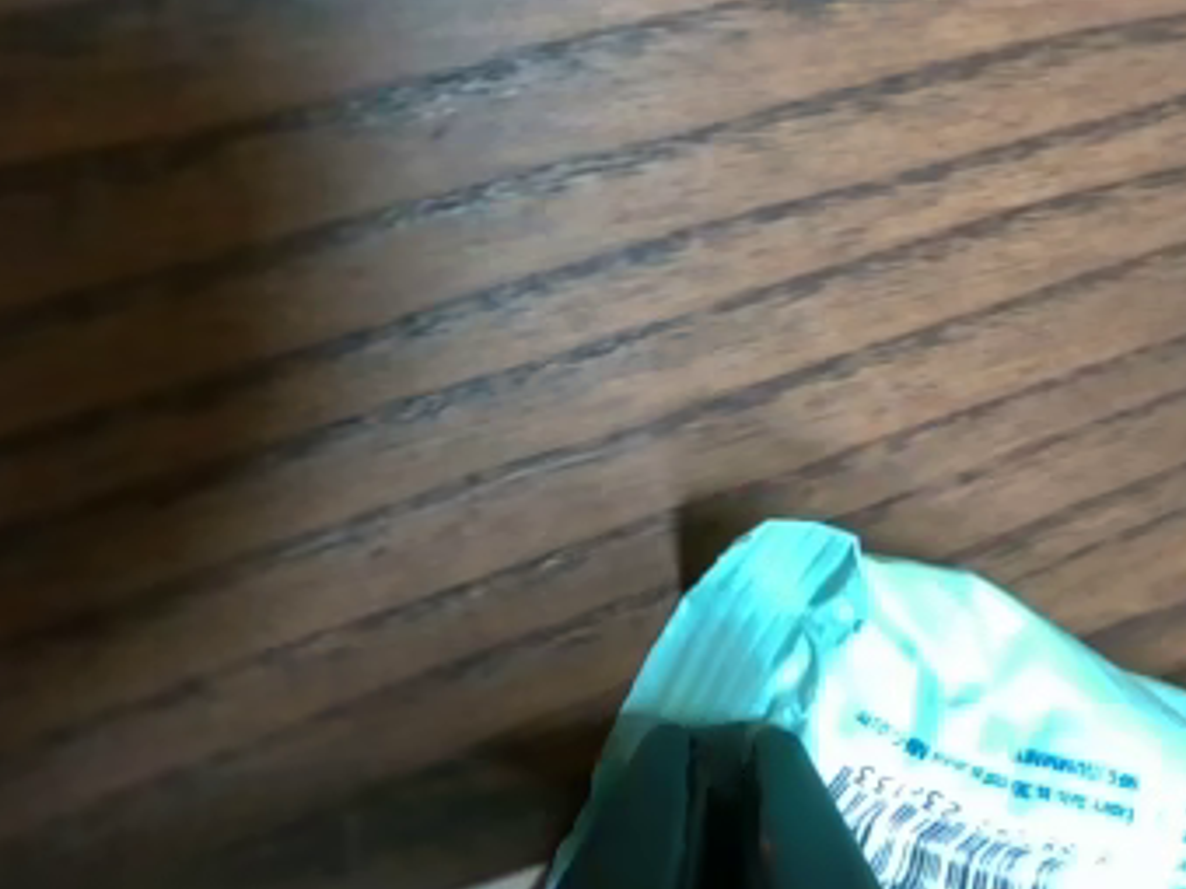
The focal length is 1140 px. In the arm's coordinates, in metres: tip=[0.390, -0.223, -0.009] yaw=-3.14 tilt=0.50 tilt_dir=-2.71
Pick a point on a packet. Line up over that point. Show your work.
Packet: pixel (1145, 848)
Going straight down, the gripper lands at: (685, 761)
Offset right in the image: about 0.038 m
Offset up in the image: about -0.009 m
Image right, in the arm's axes = (cos(yaw), sin(yaw)) = (cos(-3.14), sin(-3.14)) = (-1.000, -0.002)
Image up, in the arm's axes = (-sin(yaw), cos(yaw)) = (0.002, -1.000)
Move = offset right * image right + offset up * image up = 0.038 * (-1.000, -0.002) + (-0.009) * (0.002, -1.000) = (-0.038, 0.009) m
Goal = tip + move = (0.390, -0.223) + (-0.038, 0.009) = (0.352, -0.214) m
Distance to move = sqrt((-0.038)^2 + 0.009^2) = 0.039 m
Lined up before the move (within 0.02 m)? 0.039 >= 0.02, so no
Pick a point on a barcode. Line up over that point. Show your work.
Barcode: pixel (967, 873)
Going straight down, the gripper lands at: (685, 761)
Offset right in the image: about 0.021 m
Offset up in the image: about -0.009 m
Image right, in the arm's axes = (cos(yaw), sin(yaw)) = (cos(-3.14), sin(-3.14)) = (-1.000, -0.002)
Image up, in the arm's axes = (-sin(yaw), cos(yaw)) = (0.002, -1.000)
Move = offset right * image right + offset up * image up = 0.021 * (-1.000, -0.002) + (-0.009) * (0.002, -1.000) = (-0.021, 0.009) m
Goal = tip + move = (0.390, -0.223) + (-0.021, 0.009) = (0.369, -0.214) m
Distance to move = sqrt((-0.021)^2 + 0.009^2) = 0.023 m
Lined up before the move (within 0.02 m)? 0.023 >= 0.02, so no
